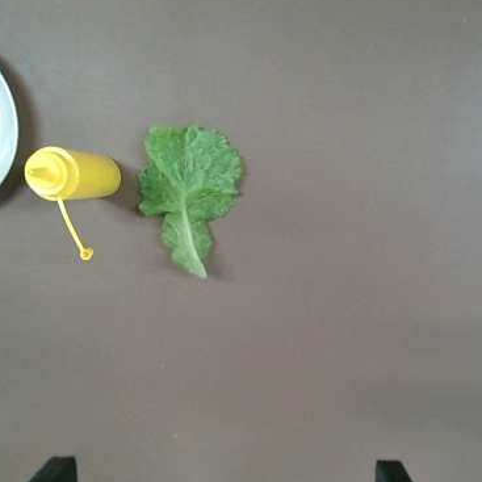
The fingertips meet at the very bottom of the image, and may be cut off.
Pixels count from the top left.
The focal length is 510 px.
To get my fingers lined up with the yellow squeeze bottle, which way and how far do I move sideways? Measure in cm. About 16.5 cm to the left, I think.
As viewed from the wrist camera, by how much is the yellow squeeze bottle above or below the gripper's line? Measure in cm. Looks like 12.6 cm up.
